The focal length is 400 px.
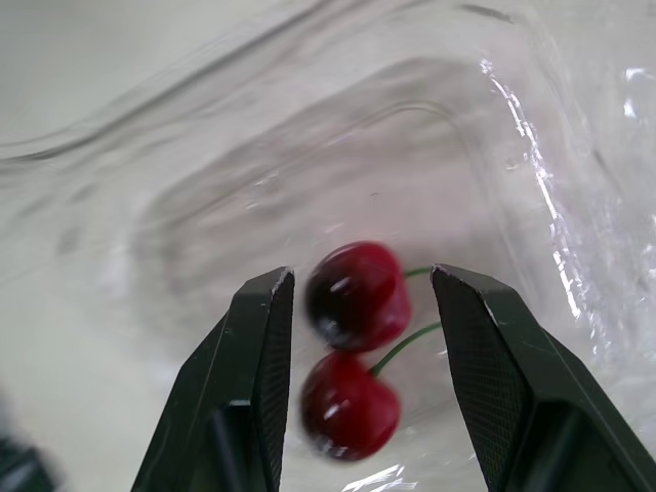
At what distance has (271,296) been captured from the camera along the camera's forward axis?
0.255 feet

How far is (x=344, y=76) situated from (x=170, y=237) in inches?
2.89

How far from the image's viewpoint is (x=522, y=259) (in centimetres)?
13.3

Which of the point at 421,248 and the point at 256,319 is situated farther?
the point at 421,248

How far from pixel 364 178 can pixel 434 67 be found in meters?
0.038

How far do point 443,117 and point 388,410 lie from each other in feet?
0.288

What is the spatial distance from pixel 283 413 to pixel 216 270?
0.213 ft

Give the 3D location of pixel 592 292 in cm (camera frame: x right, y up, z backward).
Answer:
(9.0, -1.5, -13.4)

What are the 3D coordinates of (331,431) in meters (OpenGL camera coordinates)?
(0.001, -0.052, -0.112)

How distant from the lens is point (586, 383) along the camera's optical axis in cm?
6.1

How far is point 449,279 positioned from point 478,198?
0.119 feet

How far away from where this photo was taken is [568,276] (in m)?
0.134

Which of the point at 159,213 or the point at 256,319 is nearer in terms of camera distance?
the point at 256,319

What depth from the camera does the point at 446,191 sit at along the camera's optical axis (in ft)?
0.414

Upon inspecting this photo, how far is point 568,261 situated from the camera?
132mm

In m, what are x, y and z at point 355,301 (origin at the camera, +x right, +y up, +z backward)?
(0.008, -0.016, -0.119)

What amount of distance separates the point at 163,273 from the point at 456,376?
0.312ft

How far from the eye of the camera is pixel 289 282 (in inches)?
4.39

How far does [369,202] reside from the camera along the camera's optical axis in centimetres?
12.7

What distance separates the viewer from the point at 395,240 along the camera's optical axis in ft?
0.424

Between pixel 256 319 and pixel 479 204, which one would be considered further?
pixel 479 204
